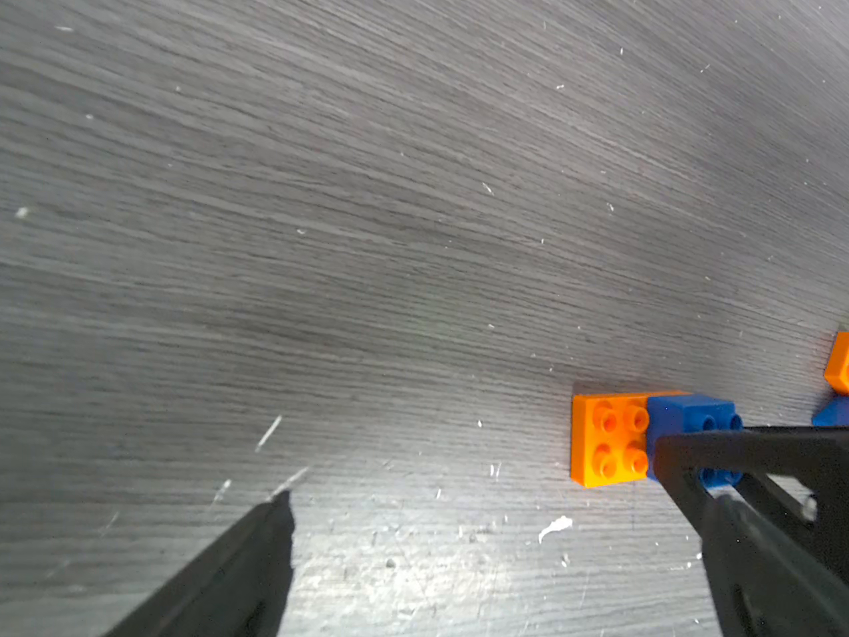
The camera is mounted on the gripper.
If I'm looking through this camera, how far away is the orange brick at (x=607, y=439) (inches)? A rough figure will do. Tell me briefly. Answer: Approximately 7 inches.
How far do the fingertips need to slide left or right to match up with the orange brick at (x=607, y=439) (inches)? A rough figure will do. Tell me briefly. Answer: 2 inches right.
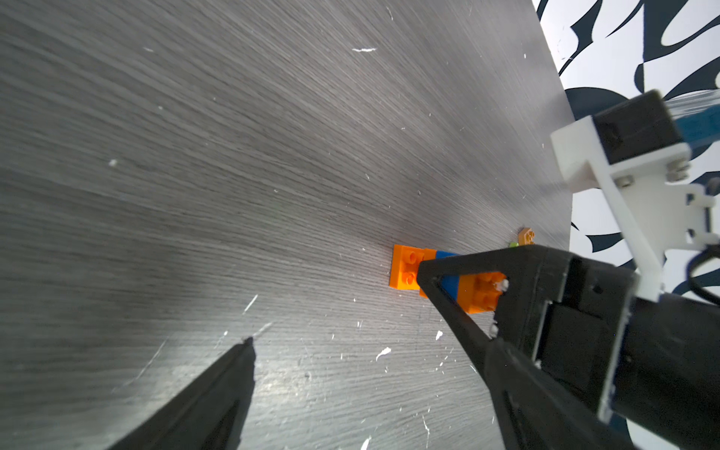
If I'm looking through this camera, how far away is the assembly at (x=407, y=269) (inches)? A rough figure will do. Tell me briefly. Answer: Approximately 8 inches.
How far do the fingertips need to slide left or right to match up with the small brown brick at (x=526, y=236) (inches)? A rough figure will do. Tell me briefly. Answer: 10 inches right.
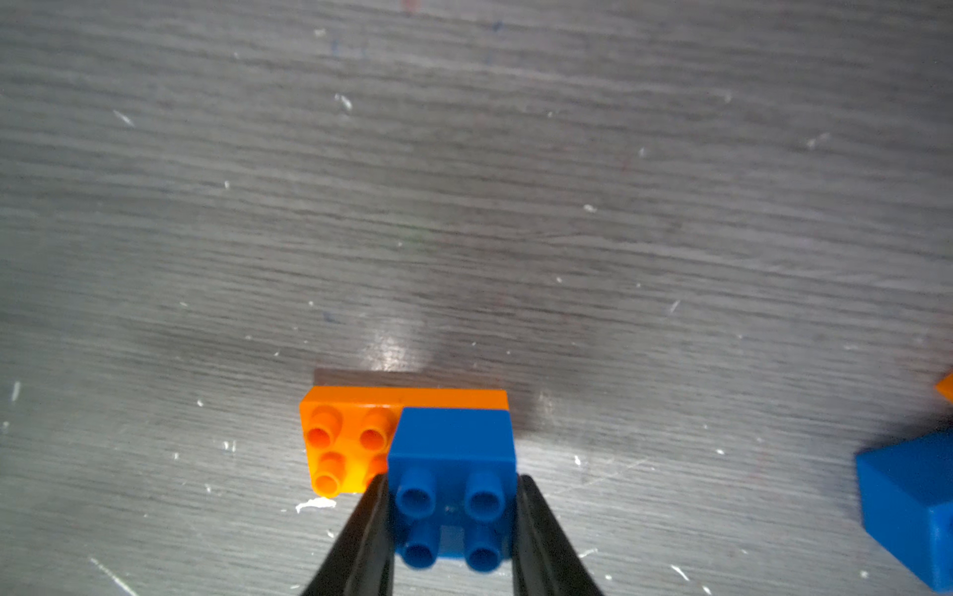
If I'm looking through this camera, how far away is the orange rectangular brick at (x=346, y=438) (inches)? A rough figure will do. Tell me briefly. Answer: Approximately 4 inches.
